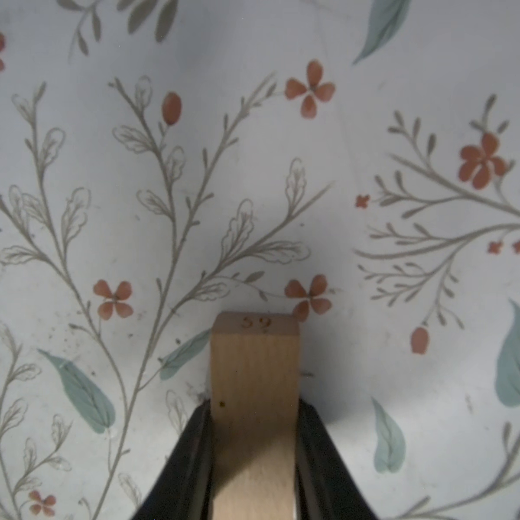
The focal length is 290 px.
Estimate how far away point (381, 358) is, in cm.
9.1
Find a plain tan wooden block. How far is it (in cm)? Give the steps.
Pixel: (254, 342)
Edges: (212, 416), (297, 416)
Apparent size = 297 - 212 = 85 px
Actual size: about 2.5 cm
Depth = focal length * actual size / apparent size = 290 * 2.5 / 85 = 8.5 cm
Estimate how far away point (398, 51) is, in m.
0.076
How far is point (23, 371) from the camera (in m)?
0.103
